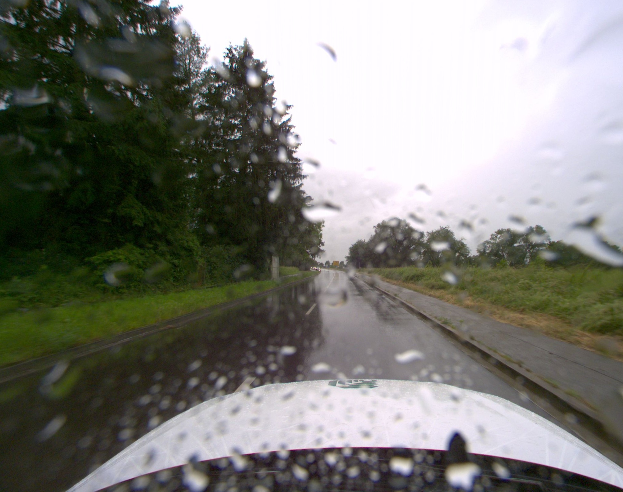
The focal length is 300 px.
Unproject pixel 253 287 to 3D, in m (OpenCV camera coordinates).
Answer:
(-3.40, 2.58, 18.66)

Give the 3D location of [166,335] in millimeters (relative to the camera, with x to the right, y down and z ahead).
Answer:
(-4161, 2614, 9128)

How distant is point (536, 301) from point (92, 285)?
625 inches

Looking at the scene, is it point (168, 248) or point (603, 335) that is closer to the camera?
point (603, 335)

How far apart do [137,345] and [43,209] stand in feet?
35.5

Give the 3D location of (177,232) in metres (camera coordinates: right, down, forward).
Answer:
(-7.32, -0.69, 17.81)

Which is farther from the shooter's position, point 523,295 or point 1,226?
point 1,226

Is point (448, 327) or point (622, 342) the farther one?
point (448, 327)

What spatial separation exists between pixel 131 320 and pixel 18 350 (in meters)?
2.69

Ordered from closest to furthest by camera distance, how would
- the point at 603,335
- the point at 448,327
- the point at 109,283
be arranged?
the point at 603,335
the point at 448,327
the point at 109,283

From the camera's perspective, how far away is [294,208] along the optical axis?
30554 mm

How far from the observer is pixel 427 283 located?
17699 millimetres

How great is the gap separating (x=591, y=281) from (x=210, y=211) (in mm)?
26265

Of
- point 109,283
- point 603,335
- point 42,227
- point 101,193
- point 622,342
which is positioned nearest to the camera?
point 622,342

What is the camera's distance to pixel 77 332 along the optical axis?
6.05 m

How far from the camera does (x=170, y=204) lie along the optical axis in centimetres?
1645

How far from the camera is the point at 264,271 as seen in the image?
3378cm

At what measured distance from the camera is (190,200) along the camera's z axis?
708 inches

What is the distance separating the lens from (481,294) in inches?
437

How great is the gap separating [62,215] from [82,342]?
39.4 feet

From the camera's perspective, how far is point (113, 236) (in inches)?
745

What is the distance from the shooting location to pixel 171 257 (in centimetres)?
1659

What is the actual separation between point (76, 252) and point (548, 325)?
18.9 m
